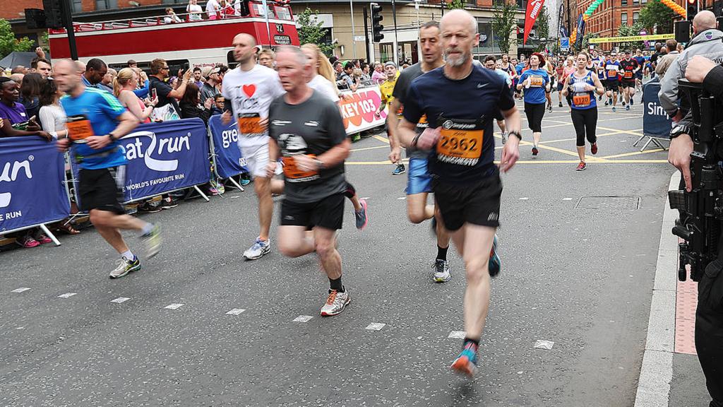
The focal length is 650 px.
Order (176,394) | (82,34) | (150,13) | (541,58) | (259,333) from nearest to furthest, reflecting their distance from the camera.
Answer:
(176,394) → (259,333) → (541,58) → (82,34) → (150,13)

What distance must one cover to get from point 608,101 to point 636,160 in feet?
48.3

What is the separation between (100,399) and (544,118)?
17641 mm

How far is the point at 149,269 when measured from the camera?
6.25 meters

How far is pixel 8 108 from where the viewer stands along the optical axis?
820cm

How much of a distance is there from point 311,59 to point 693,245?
3.47 metres

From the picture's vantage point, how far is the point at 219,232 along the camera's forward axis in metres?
7.63

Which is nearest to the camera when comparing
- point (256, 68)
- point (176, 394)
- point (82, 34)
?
point (176, 394)

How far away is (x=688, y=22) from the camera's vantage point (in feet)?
34.9

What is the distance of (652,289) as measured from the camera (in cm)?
483

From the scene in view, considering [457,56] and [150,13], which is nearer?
[457,56]

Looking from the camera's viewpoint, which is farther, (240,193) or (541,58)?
(541,58)

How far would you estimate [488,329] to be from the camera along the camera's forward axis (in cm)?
428

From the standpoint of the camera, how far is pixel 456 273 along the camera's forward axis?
5.54 metres

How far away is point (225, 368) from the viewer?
393 centimetres

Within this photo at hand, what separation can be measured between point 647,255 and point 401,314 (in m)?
2.46

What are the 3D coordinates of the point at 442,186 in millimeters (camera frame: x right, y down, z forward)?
(493, -101, 3994)

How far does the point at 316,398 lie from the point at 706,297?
1.95 metres

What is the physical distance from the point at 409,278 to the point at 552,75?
23.5m

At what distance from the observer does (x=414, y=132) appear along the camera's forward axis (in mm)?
4137

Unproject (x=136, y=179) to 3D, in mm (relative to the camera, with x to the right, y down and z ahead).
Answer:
(-3049, -330, 8875)

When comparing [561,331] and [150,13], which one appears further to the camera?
[150,13]

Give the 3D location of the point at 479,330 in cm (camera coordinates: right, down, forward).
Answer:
(63, 68, 349)
